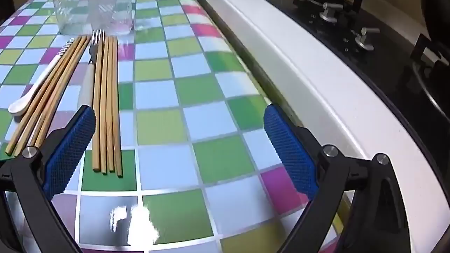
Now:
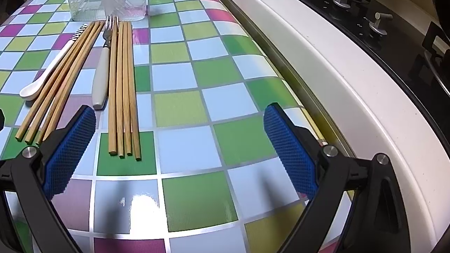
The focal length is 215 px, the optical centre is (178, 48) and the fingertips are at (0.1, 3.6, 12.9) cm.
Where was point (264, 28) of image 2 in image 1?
[248, 44]
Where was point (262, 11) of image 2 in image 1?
[246, 28]
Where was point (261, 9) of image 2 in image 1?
[246, 26]
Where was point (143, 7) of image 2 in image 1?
[129, 21]
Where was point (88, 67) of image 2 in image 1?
[73, 83]
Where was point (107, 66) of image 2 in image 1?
[92, 83]
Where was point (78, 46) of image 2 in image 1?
[65, 61]
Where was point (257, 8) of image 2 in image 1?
[242, 25]
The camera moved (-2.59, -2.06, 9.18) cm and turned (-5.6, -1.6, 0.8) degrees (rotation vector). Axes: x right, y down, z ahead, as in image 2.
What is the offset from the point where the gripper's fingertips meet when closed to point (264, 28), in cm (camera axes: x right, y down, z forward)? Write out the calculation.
Match in image 1: (248, 44)
Lens distortion: too large to triangulate
Depth ≈ 29.3 cm
Right of the camera ≈ 12.4 cm
Down from the camera ≈ -3.0 cm
Offset = (right, down, depth) − fingertips = (12.4, -3.0, 29.3) − (0.1, 3.6, 12.9) = (12.3, -6.6, 16.4) cm
Between the fingers? no
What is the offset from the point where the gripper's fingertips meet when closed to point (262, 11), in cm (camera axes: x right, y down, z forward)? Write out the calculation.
Match in image 1: (246, 28)
Lens distortion: too large to triangulate
Depth ≈ 29.6 cm
Right of the camera ≈ 12.3 cm
Down from the camera ≈ -5.5 cm
Offset = (right, down, depth) − fingertips = (12.3, -5.5, 29.6) − (0.1, 3.6, 12.9) = (12.2, -9.1, 16.7) cm
Between the fingers? no
